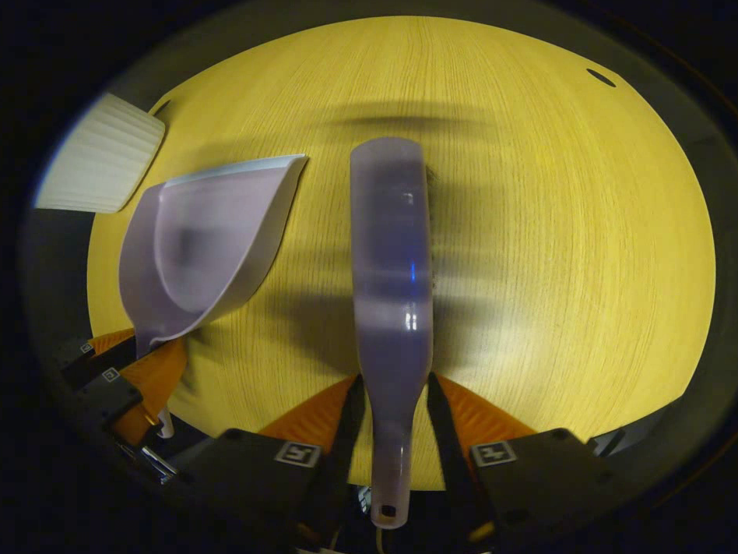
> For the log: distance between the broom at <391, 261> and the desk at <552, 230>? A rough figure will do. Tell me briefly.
Around 97 millimeters.
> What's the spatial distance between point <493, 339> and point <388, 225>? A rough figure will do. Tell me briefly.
Approximately 90 millimeters.
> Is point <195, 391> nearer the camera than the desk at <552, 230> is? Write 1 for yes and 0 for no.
0
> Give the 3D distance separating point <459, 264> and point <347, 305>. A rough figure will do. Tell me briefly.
roughly 67 millimeters
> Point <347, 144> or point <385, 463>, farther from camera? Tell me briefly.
Point <347, 144> is more distant.
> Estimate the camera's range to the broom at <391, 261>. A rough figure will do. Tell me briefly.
Roughly 105 millimeters.
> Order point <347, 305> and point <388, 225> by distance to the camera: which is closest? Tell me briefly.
Point <388, 225> is nearer.
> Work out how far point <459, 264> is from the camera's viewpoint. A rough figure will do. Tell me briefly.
Roughly 125 millimeters from the viewpoint.
